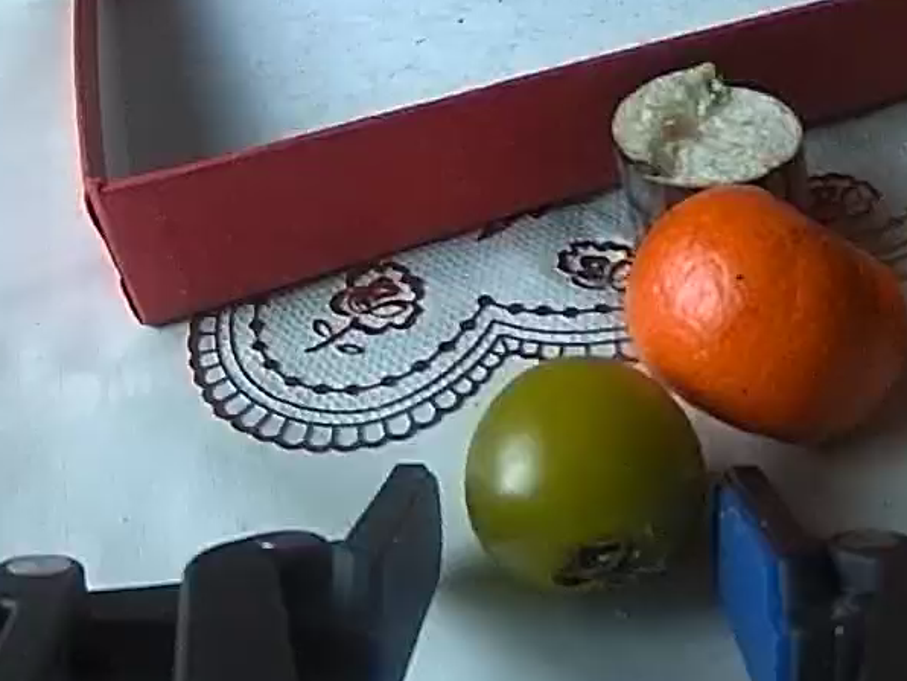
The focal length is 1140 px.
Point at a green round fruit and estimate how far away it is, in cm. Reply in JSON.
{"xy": [586, 494], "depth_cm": 13.6}
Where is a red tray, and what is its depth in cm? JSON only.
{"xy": [458, 151], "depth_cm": 21.7}
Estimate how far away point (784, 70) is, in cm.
23.5
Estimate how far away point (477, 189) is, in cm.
22.4
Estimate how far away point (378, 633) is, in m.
0.102
